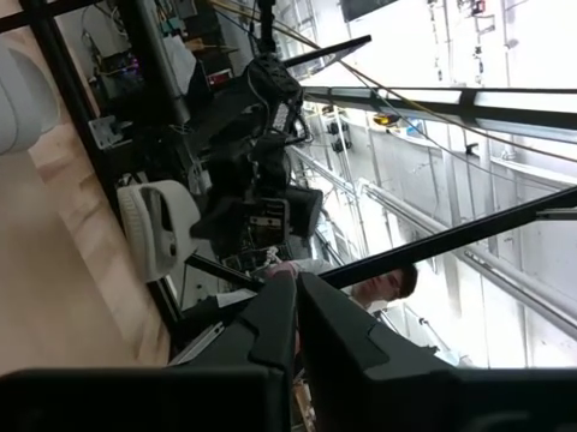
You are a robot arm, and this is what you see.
<question>Pixel (66, 327) and pixel (16, 111): which is further from the camera?</question>
<answer>Pixel (66, 327).</answer>
<question>Depth to pixel (0, 277), please. [centimeters]</question>
<answer>27.1 cm.</answer>
<question>What's the depth to pixel (119, 288)? [centimeters]</question>
<answer>62.0 cm.</answer>
<question>Of pixel (173, 191) and pixel (57, 273), which has the smaller depth?</question>
<answer>Pixel (57, 273).</answer>
<question>What depth would a depth sensor at the camera report for pixel (129, 155)? [centimeters]</question>
<answer>71.1 cm.</answer>
<question>Q: distance between pixel (119, 288) and pixel (57, 273)? [centimeters]</question>
<answer>28.8 cm.</answer>
<question>Any idea how far pixel (129, 155) is from pixel (0, 277)? [centimeters]</question>
<answer>47.6 cm.</answer>
